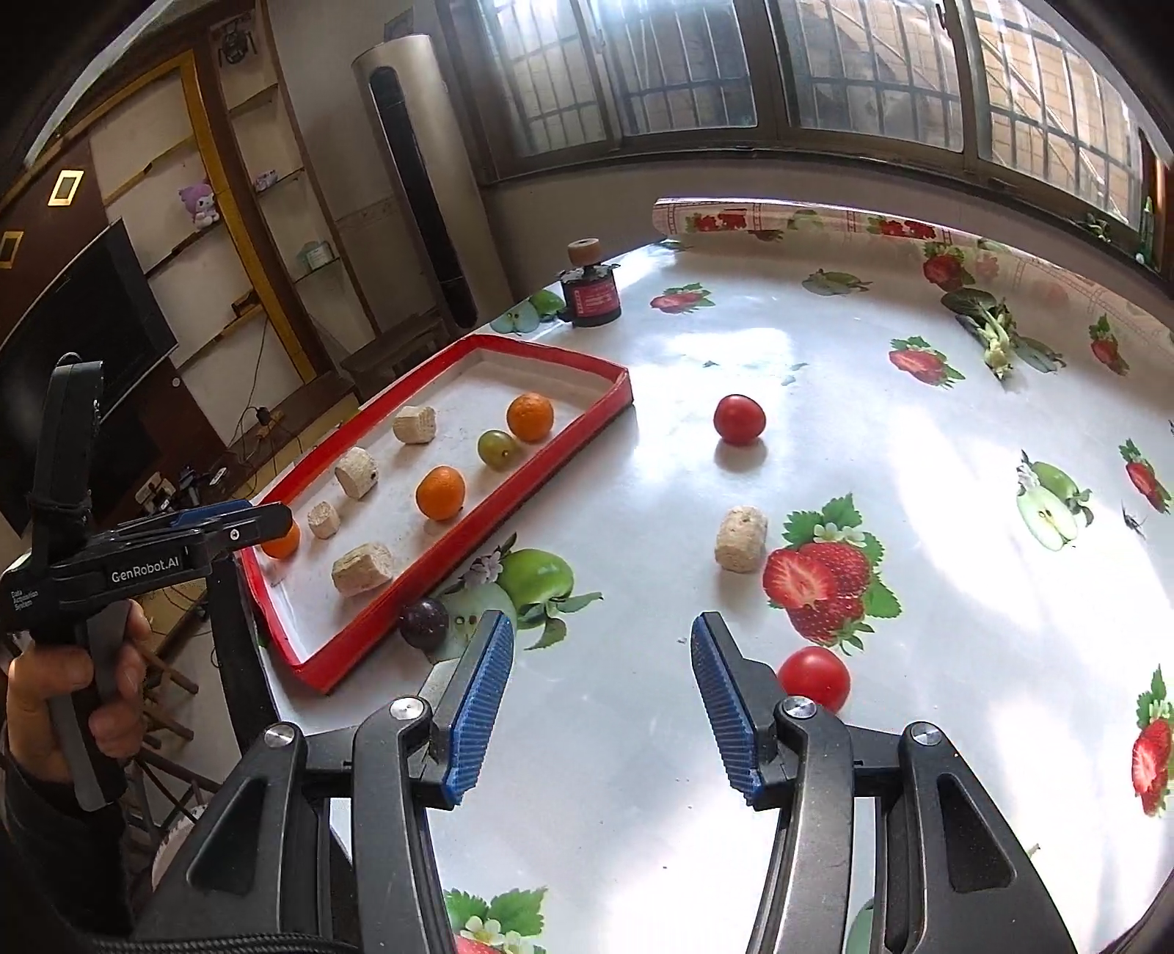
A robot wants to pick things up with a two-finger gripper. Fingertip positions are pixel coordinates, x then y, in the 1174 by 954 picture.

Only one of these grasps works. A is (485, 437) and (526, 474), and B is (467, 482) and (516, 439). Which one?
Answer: A

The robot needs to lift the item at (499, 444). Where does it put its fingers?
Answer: [[471, 459], [532, 454]]

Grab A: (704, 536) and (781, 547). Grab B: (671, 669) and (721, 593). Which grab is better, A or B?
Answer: A

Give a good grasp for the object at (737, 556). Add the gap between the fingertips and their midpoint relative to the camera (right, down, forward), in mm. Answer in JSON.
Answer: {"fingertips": [[701, 537], [784, 556]], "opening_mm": 45, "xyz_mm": [75, 21, 226]}

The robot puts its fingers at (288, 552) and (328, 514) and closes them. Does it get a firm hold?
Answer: No

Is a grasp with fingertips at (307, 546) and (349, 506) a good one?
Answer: Yes

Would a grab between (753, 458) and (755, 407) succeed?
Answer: Yes

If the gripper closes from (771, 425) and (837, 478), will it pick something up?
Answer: No

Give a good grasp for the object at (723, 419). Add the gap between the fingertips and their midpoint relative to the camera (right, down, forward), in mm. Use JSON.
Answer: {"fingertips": [[704, 421], [778, 438]], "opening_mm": 52, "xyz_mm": [94, -50, 286]}

